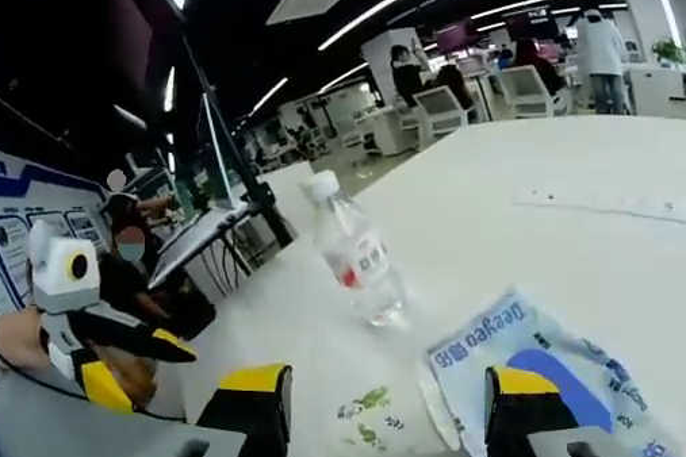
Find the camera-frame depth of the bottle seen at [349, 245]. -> 26.1 cm
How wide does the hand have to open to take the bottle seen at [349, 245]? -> 5.5 cm
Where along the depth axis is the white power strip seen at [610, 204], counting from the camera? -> 31.3 cm
